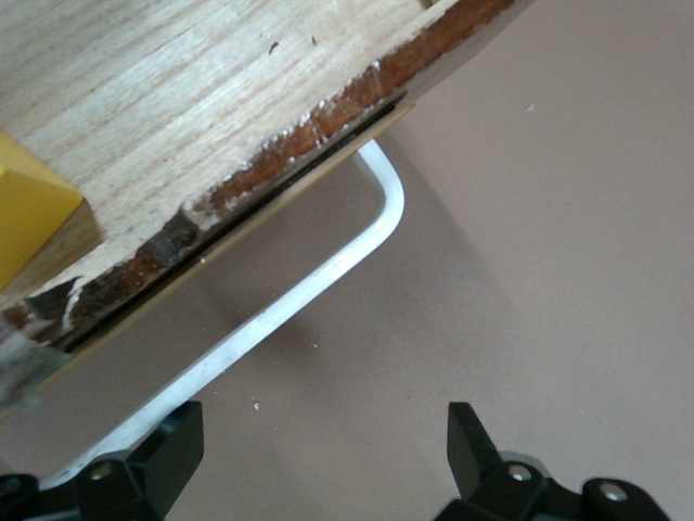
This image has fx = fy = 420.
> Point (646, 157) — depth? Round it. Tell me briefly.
13 in from the camera.
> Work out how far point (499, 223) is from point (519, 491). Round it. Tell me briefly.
approx 9 in
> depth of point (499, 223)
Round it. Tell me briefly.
Around 12 in.
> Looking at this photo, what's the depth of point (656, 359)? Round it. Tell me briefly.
About 13 in.
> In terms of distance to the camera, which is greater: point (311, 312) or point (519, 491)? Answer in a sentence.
Point (311, 312) is the farther one.
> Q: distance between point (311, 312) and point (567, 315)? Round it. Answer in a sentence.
I get 8 in.
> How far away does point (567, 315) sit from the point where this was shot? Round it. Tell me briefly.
About 12 in from the camera.
